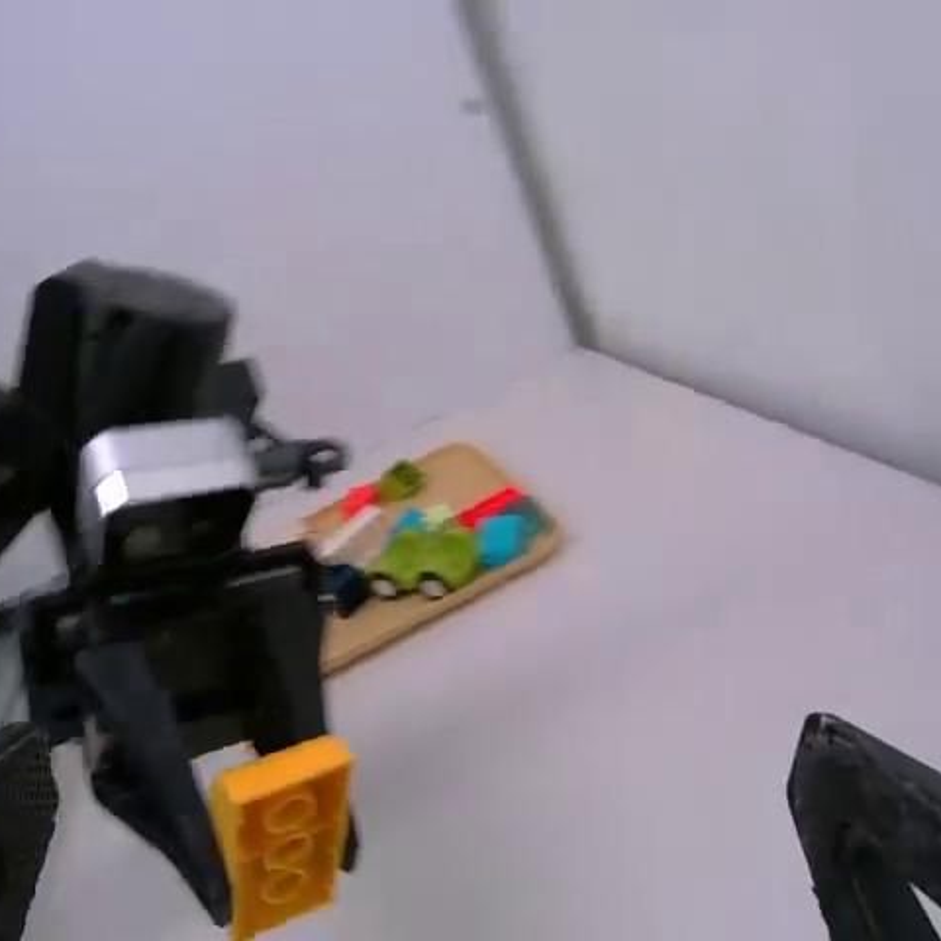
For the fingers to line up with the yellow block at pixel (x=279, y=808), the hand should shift 3.3 centimetres to the left.
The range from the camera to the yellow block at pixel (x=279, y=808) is 18.3 centimetres.
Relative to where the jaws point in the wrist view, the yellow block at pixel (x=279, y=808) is 7.8 centimetres down.
